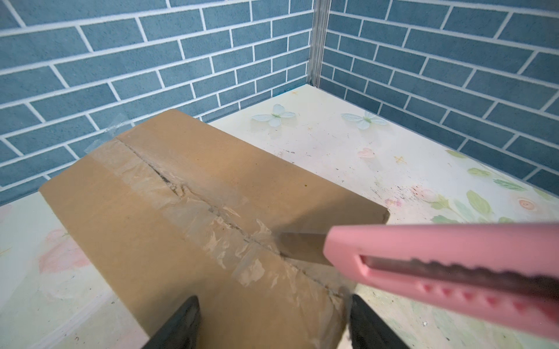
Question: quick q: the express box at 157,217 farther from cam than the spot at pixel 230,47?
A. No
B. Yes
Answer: A

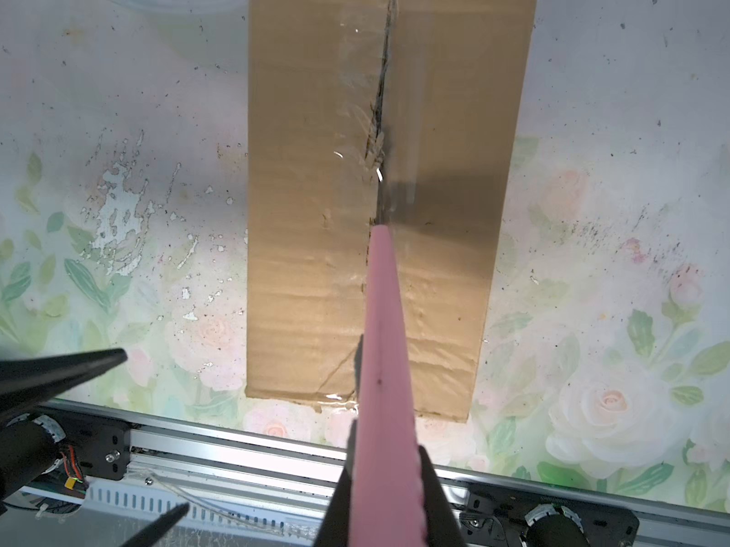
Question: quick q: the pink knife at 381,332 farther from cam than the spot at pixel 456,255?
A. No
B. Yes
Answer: A

